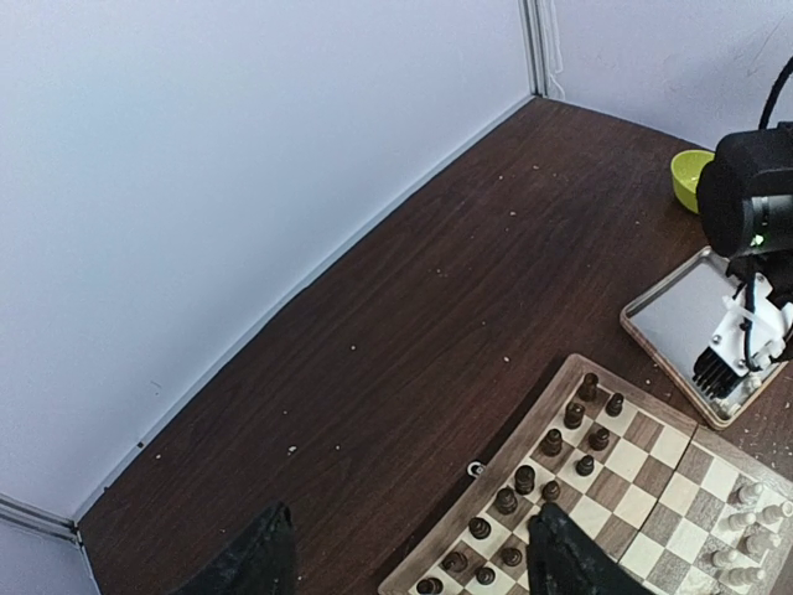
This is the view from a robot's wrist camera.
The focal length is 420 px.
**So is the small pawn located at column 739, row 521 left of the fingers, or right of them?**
Right.

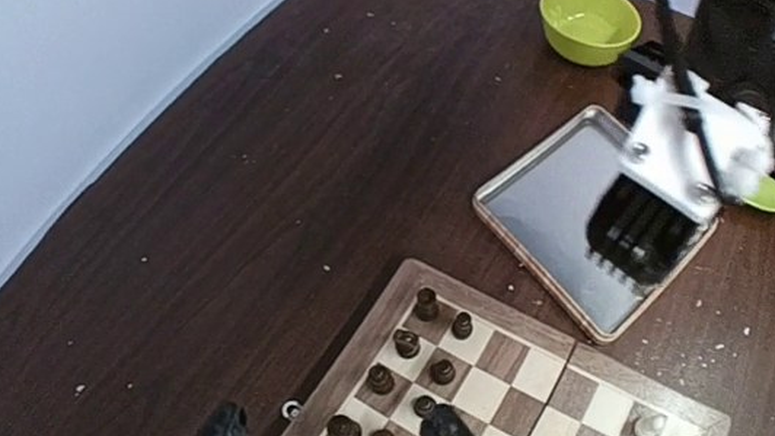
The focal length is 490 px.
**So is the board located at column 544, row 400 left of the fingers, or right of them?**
Right.

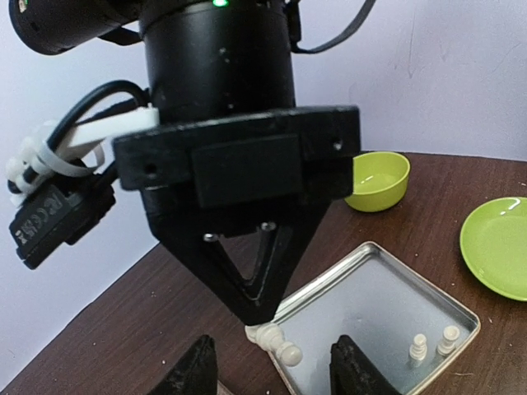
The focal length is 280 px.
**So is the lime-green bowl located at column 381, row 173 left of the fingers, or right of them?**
Right.

